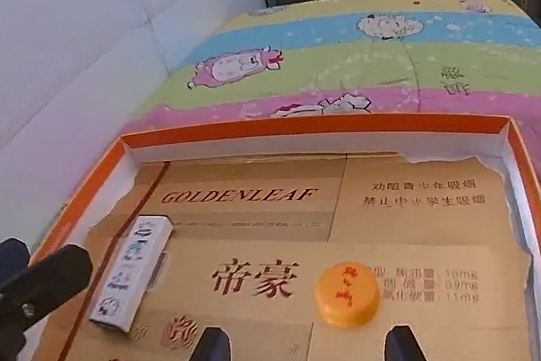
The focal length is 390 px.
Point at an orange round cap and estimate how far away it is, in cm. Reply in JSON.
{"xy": [347, 297], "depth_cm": 17.9}
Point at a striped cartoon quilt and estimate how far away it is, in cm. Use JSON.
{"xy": [398, 56], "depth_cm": 38.4}
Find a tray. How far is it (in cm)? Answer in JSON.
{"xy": [315, 124], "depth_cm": 26.2}
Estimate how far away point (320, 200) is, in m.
0.245
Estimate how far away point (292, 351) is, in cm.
18.0
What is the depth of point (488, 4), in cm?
50.0
